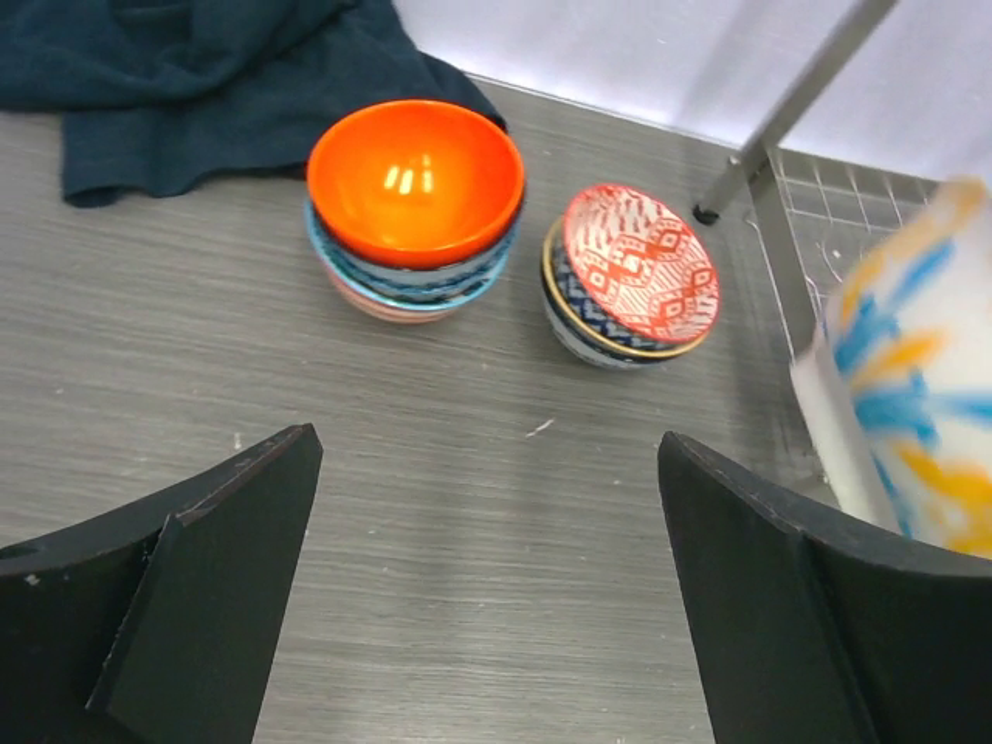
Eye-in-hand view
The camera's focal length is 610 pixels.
What's the minimum gripper opening that fits around the orange bowl seen at [414, 182] (cm)? A rough figure will do. Reply in plain English. -> In reality, the orange bowl seen at [414, 182] is 11 centimetres wide.
